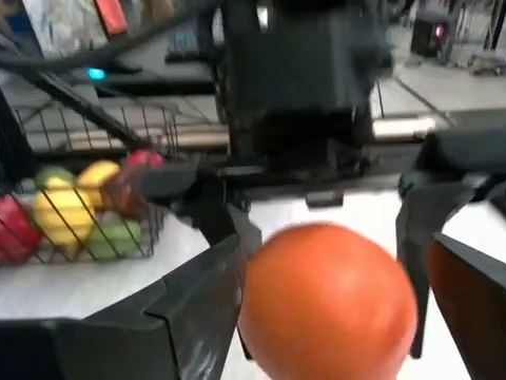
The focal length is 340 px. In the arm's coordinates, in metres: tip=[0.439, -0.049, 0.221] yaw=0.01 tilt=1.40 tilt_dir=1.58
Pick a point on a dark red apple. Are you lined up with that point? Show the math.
Dark red apple: pixel (3, 235)
Going straight down, the gripper lands at: (333, 306)
Error right in the picture ≈ -0.331 m
Error up in the picture ≈ 0.205 m
Picture right, in the arm's axes = (cos(yaw), sin(yaw)) = (cos(0.01), sin(0.01)) = (1.000, 0.010)
Picture up, in the arm's axes = (-sin(yaw), cos(yaw)) = (-0.010, 1.000)
Move = error right * picture right + error up * picture up = -0.331 * (1.000, 0.010) + 0.205 * (-0.010, 1.000) = (-0.333, 0.202) m
Goal = tip + move = (0.439, -0.049) + (-0.333, 0.202) = (0.106, 0.153) m
Length of the move = sqrt((-0.333)^2 + 0.202^2) = 0.389 m
Lined up (within 0.02 m)? 0.389 >= 0.02, so no
